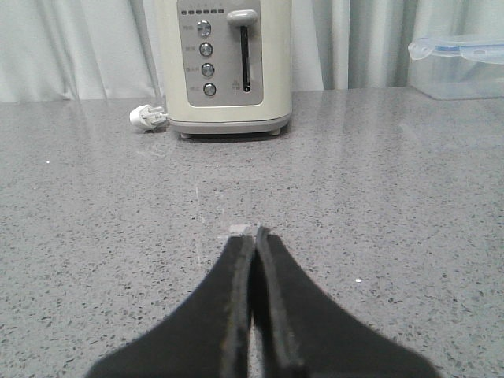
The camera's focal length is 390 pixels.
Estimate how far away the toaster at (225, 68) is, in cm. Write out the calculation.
Actual span ≈ 13.9 cm
Opposite edges: (163, 68), (290, 68)
Span in pixels = 290 − 163 = 127 px
Distance from the camera = focal length × actual span ÷ span in pixels = 390 × 13.9 ÷ 127 = 42.7 cm
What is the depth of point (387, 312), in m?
0.202
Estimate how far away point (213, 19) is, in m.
0.386
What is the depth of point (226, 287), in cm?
8.7
